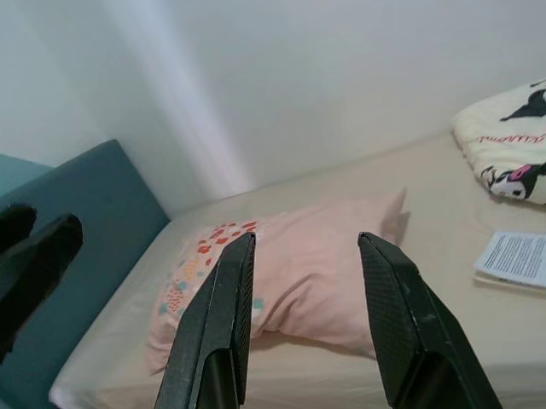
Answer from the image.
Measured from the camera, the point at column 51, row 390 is 39.0 inches away.
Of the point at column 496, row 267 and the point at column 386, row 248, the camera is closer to the point at column 386, row 248.
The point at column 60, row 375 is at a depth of 40.0 inches.
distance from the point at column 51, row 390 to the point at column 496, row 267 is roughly 46.4 inches
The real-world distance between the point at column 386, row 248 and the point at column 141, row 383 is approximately 36.4 inches.
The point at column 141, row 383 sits 33.1 inches from the camera.
